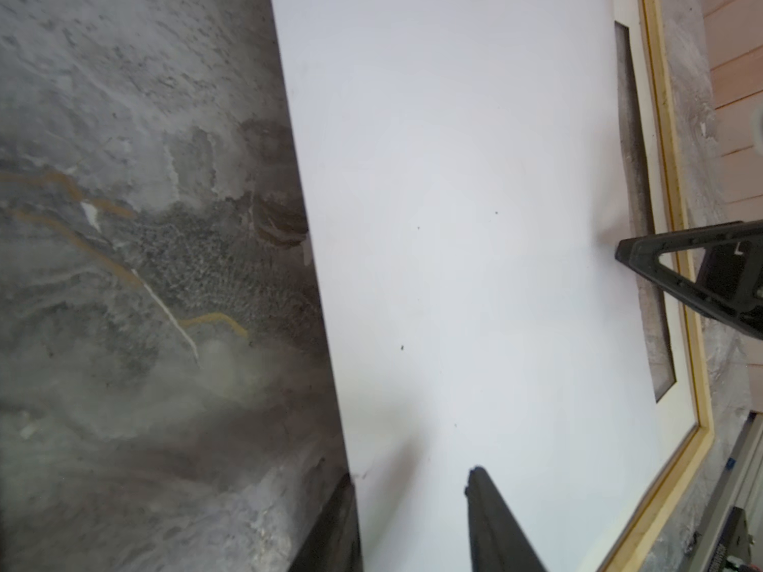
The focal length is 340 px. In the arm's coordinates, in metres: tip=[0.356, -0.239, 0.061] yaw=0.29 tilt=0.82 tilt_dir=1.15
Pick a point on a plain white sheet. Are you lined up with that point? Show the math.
Plain white sheet: at (452, 83)
Where the gripper would land if lowered vertically: (338, 447)
Gap right in the image ≈ 0.035 m
Gap up in the image ≈ 0.140 m
Image right, in the arm's axes = (cos(yaw), sin(yaw)) = (cos(0.29), sin(0.29)) = (0.958, 0.286)
Image up, in the arm's axes = (-sin(yaw), cos(yaw)) = (-0.286, 0.958)
Move = gap right × image right + gap up × image up = 0.035 × (0.958, 0.286) + 0.140 × (-0.286, 0.958) = (-0.007, 0.144) m
New position = tip + move = (0.356, -0.239) + (-0.007, 0.144) = (0.349, -0.095) m
Distance to move = √((-0.007)² + 0.144²) = 0.144 m
Lined up (within 0.02 m)? 0.144 ≥ 0.02, so no
